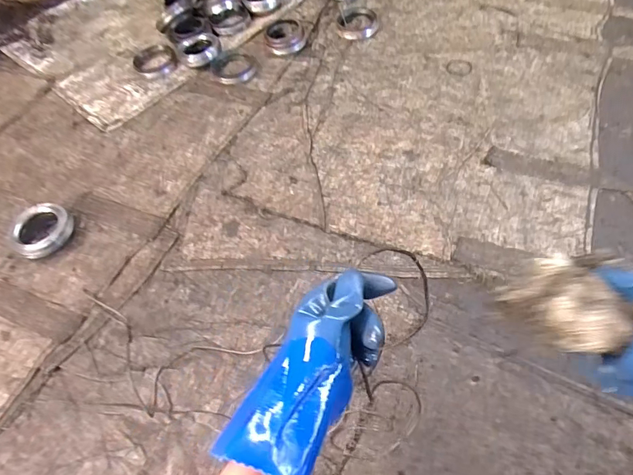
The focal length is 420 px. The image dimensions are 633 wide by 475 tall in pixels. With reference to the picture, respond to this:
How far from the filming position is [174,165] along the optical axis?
4.096ft

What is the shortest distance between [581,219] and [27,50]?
2025mm

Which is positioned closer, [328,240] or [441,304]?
[441,304]

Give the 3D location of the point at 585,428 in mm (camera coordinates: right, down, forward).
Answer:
(498, 353, 742)

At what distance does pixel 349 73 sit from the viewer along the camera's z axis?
54.66 inches

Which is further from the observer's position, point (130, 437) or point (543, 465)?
point (130, 437)

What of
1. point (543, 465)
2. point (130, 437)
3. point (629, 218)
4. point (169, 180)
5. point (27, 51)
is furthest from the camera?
point (27, 51)

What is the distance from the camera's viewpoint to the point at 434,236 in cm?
101.0

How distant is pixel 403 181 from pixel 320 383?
844 millimetres

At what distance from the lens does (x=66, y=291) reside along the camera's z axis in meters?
1.04

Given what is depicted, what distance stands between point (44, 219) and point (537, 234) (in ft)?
4.06

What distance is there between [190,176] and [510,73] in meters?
1.04

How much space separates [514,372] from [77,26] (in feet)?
6.58

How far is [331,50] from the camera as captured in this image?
1.47 metres

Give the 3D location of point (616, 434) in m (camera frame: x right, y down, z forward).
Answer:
(0.553, 0.362, 0.735)

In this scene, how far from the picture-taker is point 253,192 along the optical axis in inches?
45.62

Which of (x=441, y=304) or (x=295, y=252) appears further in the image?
(x=295, y=252)

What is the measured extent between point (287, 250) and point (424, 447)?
53.0 cm

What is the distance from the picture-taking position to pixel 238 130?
1312 millimetres

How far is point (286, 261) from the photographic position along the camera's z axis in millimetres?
1033

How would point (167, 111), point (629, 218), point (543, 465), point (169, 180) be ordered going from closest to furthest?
point (543, 465)
point (629, 218)
point (169, 180)
point (167, 111)

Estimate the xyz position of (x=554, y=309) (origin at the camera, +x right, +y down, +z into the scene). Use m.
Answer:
(0.223, 0.067, 0.379)

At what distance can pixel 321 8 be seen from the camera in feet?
5.27
